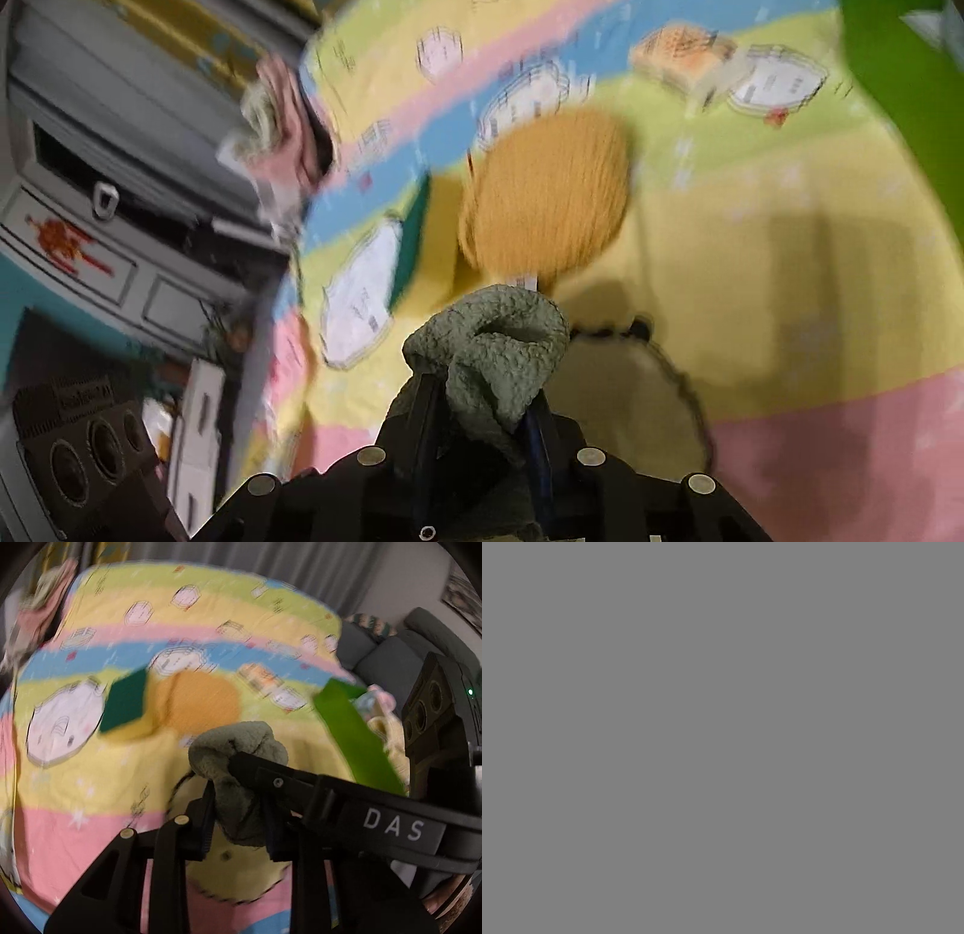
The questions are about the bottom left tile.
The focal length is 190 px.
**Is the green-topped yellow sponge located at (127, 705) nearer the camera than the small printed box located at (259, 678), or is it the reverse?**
The green-topped yellow sponge.

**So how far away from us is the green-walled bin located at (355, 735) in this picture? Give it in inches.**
9.5 in.

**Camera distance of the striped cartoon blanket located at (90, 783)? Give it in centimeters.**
13.9 cm.

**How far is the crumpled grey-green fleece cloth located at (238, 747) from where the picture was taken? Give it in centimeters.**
11.5 cm.

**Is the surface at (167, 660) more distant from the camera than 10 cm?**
Yes.

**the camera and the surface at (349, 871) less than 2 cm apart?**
No.

